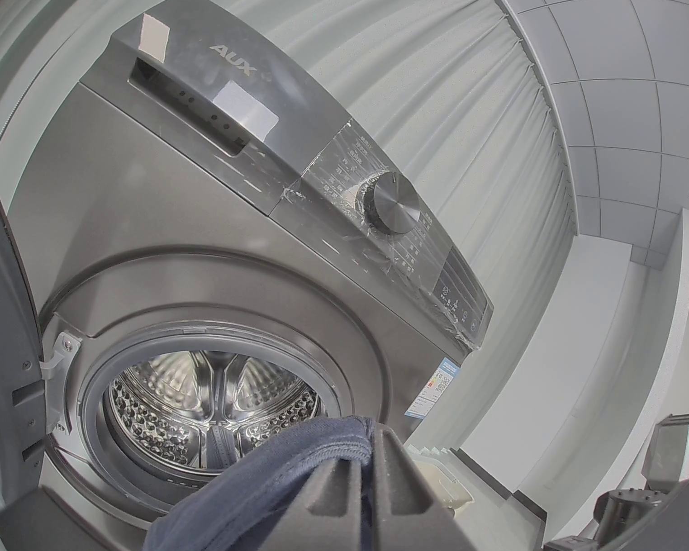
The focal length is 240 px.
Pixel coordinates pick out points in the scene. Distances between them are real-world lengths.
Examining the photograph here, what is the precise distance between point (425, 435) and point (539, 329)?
164.6 cm

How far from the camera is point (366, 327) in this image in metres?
0.25

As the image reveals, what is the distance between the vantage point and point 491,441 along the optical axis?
1.67 metres

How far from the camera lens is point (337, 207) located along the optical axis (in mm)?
197

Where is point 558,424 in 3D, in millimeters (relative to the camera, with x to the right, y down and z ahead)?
(1926, 1299, 1343)

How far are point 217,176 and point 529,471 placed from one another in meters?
2.75

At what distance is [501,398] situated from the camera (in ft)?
6.08

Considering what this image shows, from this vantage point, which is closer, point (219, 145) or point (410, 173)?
point (219, 145)

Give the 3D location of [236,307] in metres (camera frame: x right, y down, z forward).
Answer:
(-0.096, 0.027, 0.199)

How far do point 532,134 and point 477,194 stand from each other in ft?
2.89

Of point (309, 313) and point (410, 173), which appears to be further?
point (410, 173)

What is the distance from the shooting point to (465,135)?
1.00 meters

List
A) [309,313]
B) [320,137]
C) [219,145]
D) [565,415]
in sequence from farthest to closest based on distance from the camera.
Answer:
[565,415], [309,313], [320,137], [219,145]

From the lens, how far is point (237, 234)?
0.18 meters

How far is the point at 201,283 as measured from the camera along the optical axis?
181mm

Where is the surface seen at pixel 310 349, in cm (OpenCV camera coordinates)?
(-3.7, 7.7, 23.7)

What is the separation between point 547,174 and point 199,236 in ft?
7.52

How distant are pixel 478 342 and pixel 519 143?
5.258 feet

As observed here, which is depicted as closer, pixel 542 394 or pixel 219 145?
pixel 219 145

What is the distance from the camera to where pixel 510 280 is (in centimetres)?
144.7

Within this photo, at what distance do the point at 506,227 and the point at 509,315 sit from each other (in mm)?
727

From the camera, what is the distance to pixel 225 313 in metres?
0.19

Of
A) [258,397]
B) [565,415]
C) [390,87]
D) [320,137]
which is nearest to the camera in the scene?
[320,137]
